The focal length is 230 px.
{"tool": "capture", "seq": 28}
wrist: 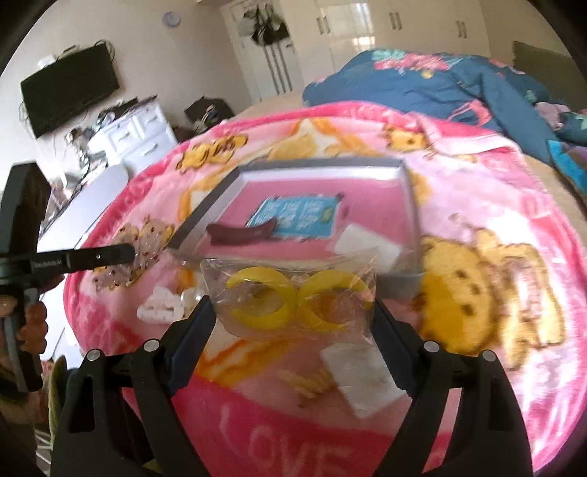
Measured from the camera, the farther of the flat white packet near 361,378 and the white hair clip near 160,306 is the white hair clip.
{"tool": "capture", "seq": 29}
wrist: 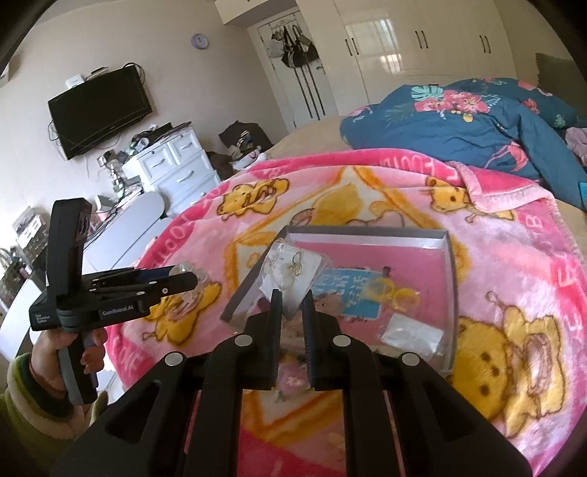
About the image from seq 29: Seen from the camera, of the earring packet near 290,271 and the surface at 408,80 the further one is the surface at 408,80.
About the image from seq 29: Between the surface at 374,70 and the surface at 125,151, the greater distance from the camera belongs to the surface at 374,70.
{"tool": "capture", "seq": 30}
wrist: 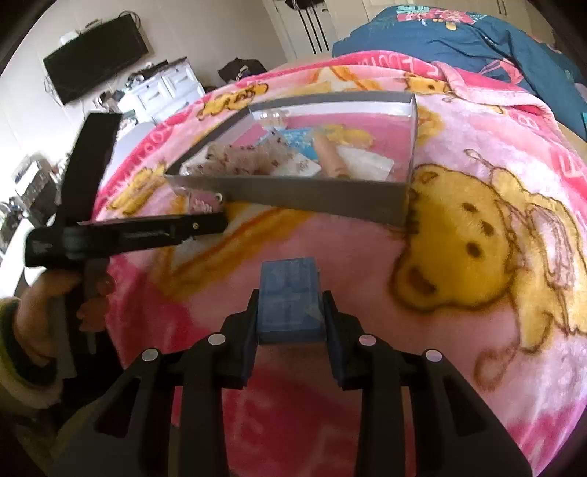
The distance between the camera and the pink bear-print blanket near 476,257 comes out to 4.5in.
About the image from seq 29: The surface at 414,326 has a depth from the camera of 8.8in.
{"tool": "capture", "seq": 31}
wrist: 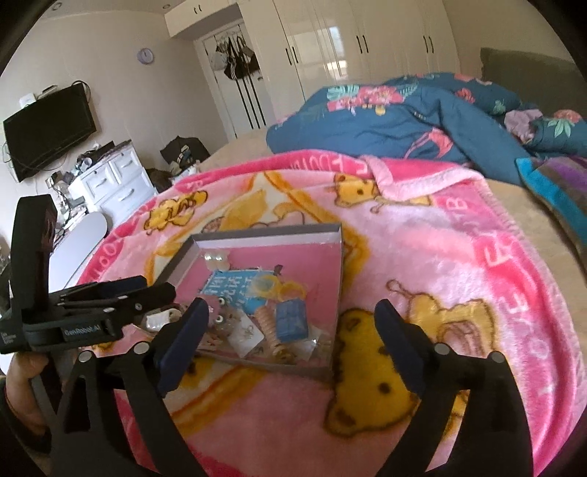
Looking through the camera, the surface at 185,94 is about 87.0in away.
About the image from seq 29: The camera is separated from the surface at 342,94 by 85.1in.
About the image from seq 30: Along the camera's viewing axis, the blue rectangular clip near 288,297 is 4.0in out.
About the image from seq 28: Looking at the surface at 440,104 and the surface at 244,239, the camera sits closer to the surface at 244,239.
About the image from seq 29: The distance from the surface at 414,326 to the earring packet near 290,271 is 7.5in.
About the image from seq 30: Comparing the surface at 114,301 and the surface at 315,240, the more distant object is the surface at 114,301.
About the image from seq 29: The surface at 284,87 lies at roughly 111.6in from the camera.
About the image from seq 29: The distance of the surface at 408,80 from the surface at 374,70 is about 15.4in.
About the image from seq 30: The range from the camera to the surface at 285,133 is 12.1in.
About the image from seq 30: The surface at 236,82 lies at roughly 25.5in from the camera.
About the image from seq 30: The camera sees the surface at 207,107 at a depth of 22.6in.
